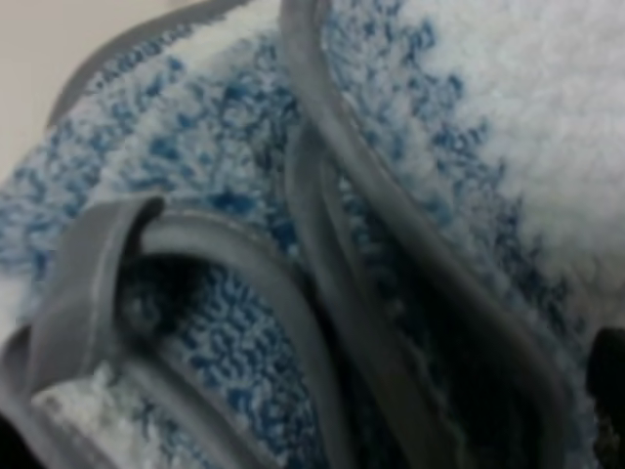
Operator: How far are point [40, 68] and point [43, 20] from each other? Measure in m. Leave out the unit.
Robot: 0.012
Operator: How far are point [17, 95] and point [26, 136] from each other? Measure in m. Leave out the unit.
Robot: 0.010
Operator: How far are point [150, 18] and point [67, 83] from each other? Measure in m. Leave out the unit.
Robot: 0.027
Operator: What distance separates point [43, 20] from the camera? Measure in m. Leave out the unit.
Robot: 0.137
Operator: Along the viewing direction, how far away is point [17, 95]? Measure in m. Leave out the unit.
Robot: 0.132
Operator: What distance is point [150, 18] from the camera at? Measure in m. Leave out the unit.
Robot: 0.146
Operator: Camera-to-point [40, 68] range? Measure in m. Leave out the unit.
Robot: 0.135
